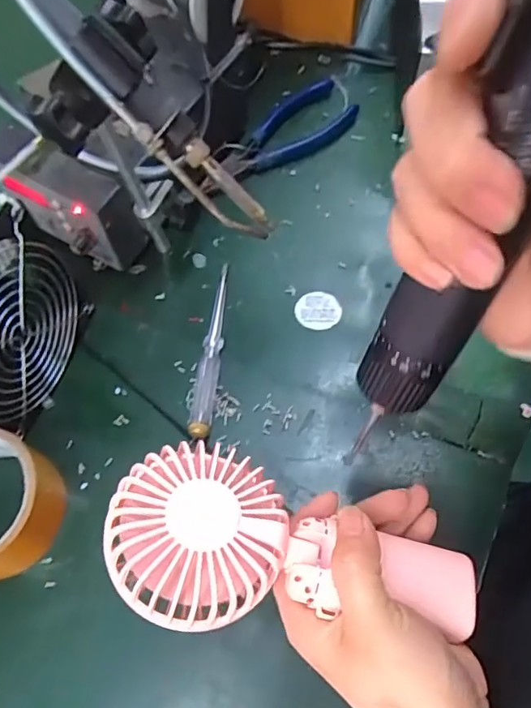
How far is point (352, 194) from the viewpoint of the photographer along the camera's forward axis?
0.46m

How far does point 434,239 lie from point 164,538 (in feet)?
0.53

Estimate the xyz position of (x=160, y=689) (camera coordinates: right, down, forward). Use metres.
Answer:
(-0.063, 0.200, 0.294)

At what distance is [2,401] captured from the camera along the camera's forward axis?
338mm

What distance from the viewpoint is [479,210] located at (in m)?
0.17

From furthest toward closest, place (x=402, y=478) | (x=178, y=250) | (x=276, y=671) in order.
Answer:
(x=178, y=250), (x=402, y=478), (x=276, y=671)

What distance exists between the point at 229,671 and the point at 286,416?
0.551 ft

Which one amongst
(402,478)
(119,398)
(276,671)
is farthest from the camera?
(119,398)

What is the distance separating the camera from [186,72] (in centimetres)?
42.6

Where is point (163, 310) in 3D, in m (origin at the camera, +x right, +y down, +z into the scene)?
(-0.078, -0.031, 0.417)

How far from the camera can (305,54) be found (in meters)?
0.51

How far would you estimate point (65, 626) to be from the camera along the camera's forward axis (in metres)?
0.31

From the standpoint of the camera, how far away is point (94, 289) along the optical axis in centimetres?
42.1

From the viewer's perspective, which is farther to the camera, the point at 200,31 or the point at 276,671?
the point at 200,31

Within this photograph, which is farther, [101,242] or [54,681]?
[101,242]

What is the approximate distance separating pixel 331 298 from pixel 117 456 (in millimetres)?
196

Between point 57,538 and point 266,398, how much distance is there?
0.17m

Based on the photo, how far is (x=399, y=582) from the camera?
0.25m

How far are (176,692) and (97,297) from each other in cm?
28.4

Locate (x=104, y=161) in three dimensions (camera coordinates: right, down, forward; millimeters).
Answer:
(-104, -121, 366)

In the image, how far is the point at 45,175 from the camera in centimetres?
38.1

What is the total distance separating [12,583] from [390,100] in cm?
49.0

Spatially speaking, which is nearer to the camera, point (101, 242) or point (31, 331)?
point (31, 331)
